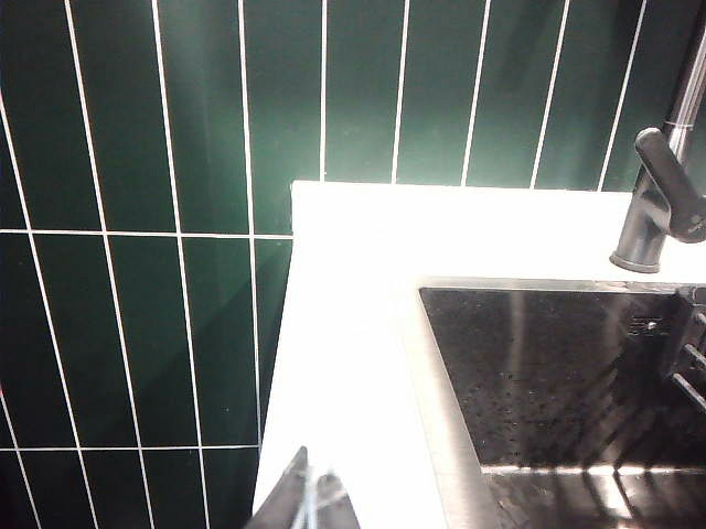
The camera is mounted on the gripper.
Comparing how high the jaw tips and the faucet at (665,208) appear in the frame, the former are lower.
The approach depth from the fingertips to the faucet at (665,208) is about 34.3 centimeters.
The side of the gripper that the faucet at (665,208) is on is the right.
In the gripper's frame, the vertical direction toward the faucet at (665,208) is down.
